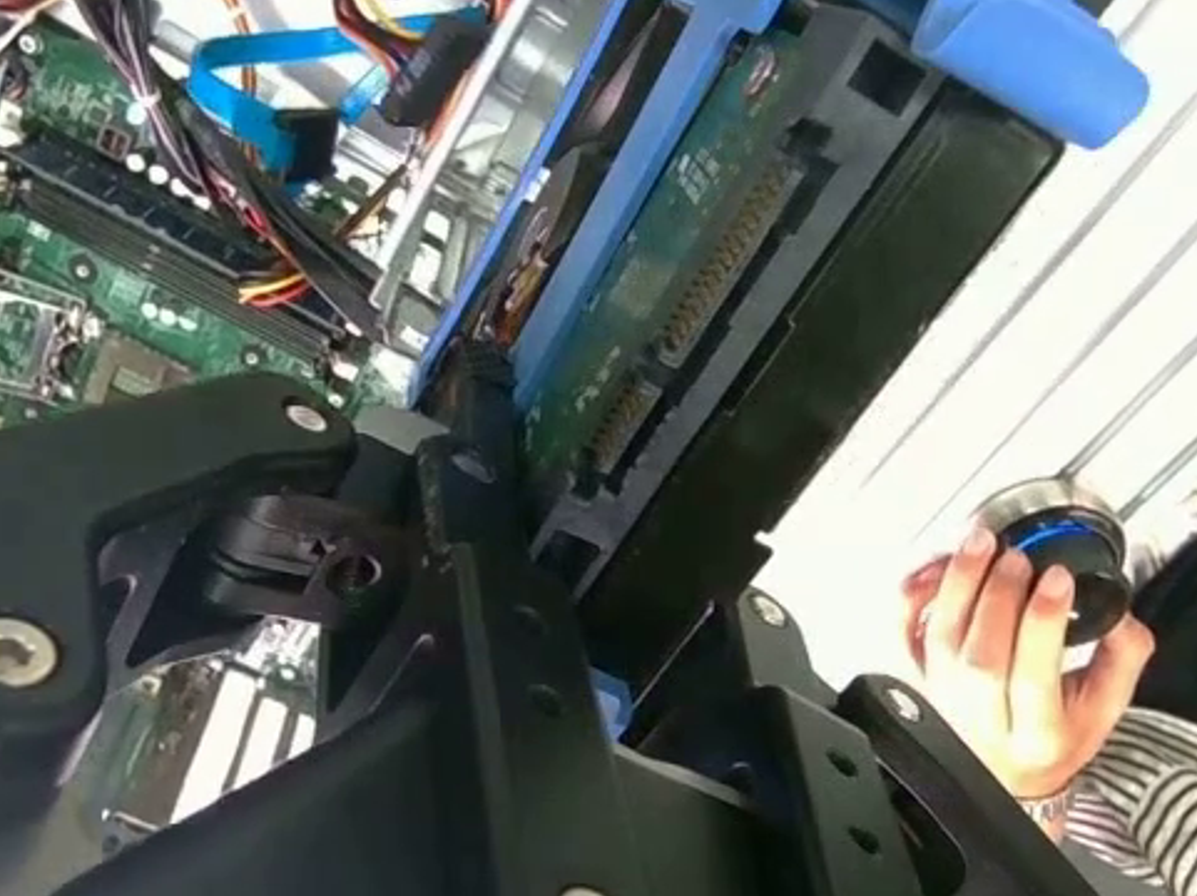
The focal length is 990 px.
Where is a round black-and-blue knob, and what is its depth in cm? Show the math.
Position in the image: (1061, 543)
Opposite edges: (1020, 484), (1118, 621)
Size in the image = sqrt((1118 - 1020)^2 + (621 - 484)^2) = 168 px
True size ≈ 7.3 cm
Distance = focal length * true size / size in the image = 990 * 7.3 / 168 = 43.0 cm
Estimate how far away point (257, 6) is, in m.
0.360
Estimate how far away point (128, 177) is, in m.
0.371
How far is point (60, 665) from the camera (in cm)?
6.7
